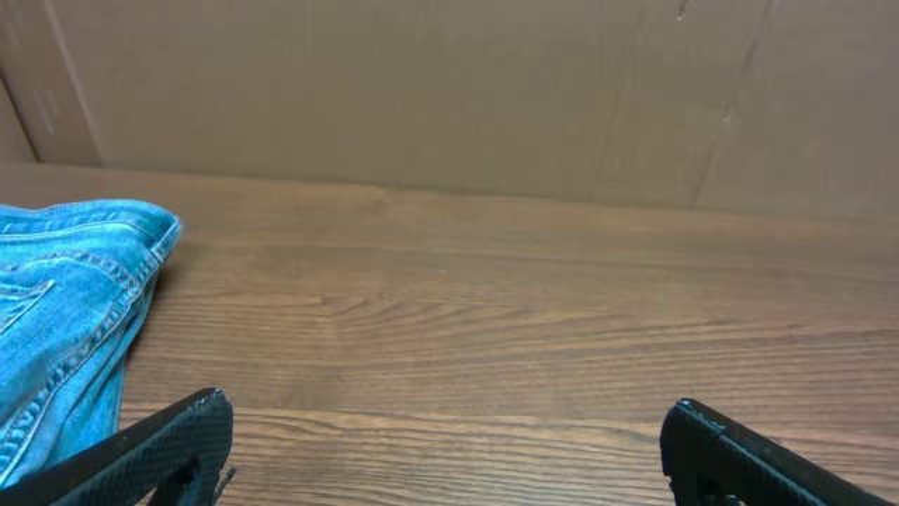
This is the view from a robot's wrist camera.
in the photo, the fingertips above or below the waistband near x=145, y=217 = below
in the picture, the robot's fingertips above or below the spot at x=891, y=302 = below
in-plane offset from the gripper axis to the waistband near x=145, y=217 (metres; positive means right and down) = -0.240, 0.058
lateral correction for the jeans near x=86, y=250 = left
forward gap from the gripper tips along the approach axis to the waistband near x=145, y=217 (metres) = 0.261
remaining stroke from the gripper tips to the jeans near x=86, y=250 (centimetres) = 20.9
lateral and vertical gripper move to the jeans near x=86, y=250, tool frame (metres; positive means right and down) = -0.251, 0.062
